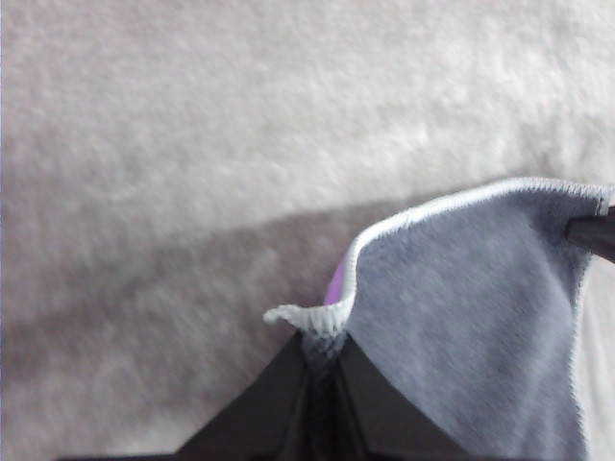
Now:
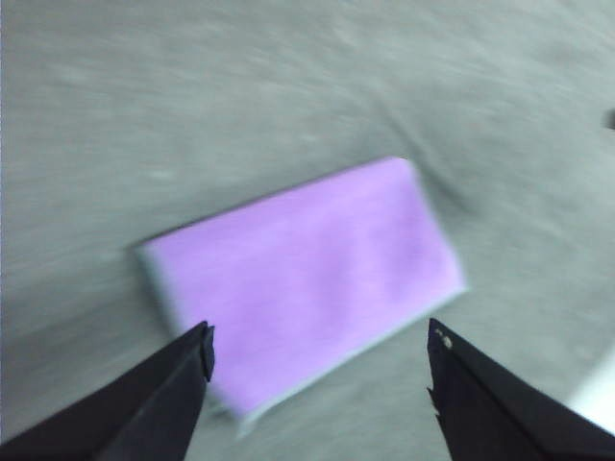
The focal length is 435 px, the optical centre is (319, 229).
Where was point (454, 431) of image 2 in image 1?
on the gripper
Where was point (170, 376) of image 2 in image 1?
on the gripper
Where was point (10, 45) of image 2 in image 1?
out of view
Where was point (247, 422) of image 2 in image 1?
out of view
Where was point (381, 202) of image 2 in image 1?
out of view
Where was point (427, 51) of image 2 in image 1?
out of view
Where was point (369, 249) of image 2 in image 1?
out of view
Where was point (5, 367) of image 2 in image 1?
out of view
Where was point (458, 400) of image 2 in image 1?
on the gripper
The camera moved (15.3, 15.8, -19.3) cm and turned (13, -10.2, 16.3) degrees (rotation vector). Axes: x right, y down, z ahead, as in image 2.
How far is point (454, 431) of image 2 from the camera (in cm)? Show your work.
In image 1: it moves with the camera, so can't triangulate
Depth by eye ≈ 10.6 cm
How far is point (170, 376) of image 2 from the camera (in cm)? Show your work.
In image 1: it moves with the camera, so can't triangulate
Depth by eye ≈ 9.5 cm
